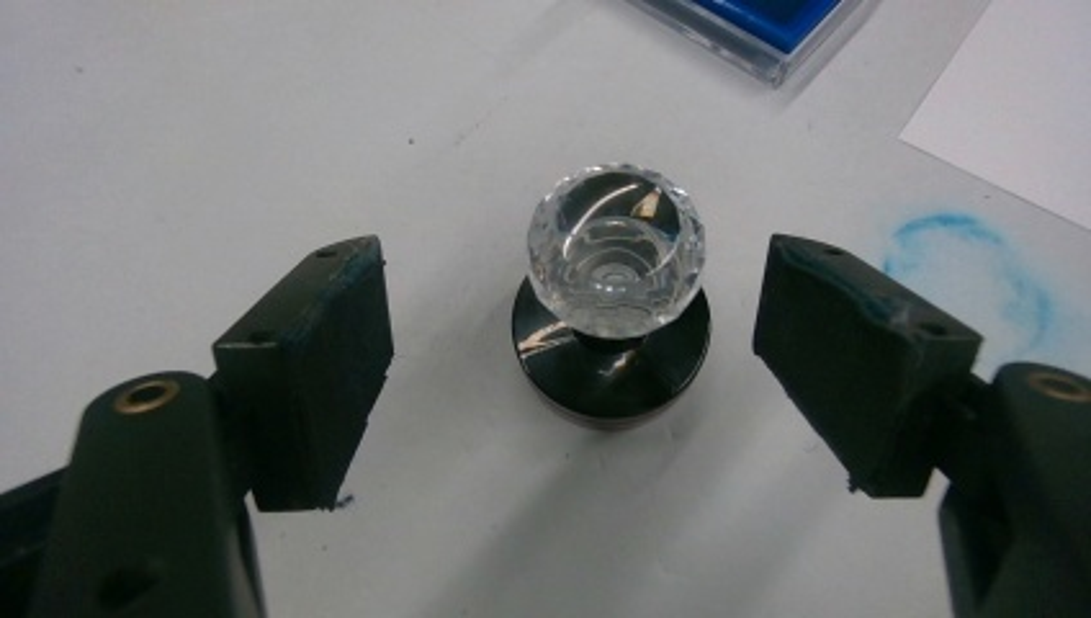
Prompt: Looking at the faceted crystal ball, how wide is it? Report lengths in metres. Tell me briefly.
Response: Somewhere near 0.031 meters.

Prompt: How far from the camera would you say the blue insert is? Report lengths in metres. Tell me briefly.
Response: Depth: 0.184 meters.

